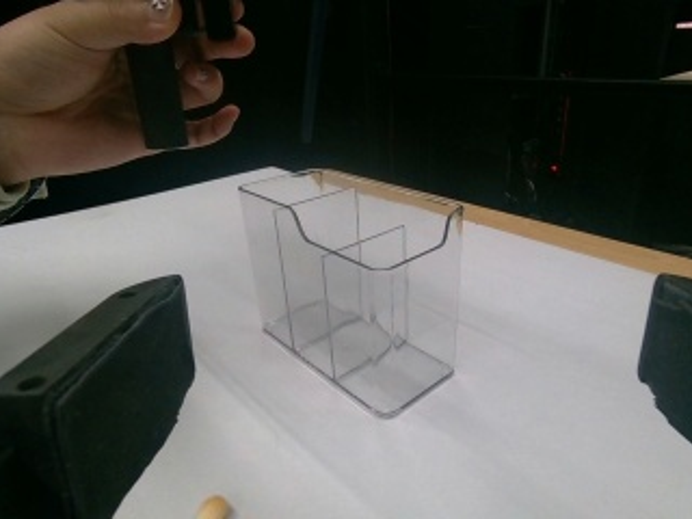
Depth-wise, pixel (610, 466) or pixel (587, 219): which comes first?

Between pixel (610, 466) and pixel (587, 219), the one closer to the camera is pixel (610, 466).

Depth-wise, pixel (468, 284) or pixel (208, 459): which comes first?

Between pixel (468, 284) and pixel (208, 459), the one closer to the camera is pixel (208, 459).

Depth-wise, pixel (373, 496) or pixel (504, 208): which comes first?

Between pixel (373, 496) and pixel (504, 208), the one closer to the camera is pixel (373, 496).

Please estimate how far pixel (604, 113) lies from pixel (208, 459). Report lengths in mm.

Going straight from pixel (604, 113) to pixel (208, 459) covers 1725 mm.

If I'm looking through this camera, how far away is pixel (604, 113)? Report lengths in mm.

The distance between the camera and pixel (604, 113) comes out to 1545 mm.

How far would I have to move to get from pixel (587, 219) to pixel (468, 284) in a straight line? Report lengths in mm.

The actual distance between pixel (587, 219) and pixel (468, 284) is close to 1574 mm.

